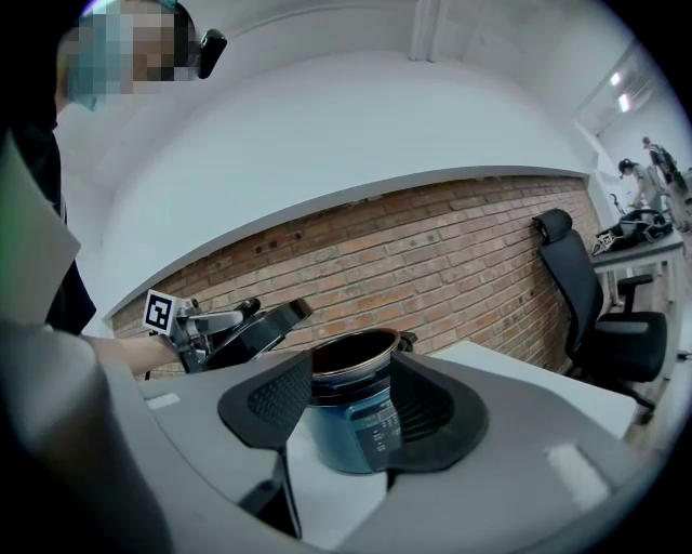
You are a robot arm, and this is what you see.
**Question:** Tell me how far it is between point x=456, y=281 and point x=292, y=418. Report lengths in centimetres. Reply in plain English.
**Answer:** The straight-line distance between point x=456, y=281 and point x=292, y=418 is 71.7 centimetres.

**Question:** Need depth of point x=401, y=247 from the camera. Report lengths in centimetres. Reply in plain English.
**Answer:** Measured from the camera, point x=401, y=247 is 63.7 centimetres away.

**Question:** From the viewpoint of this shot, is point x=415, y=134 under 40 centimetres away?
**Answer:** Nope.

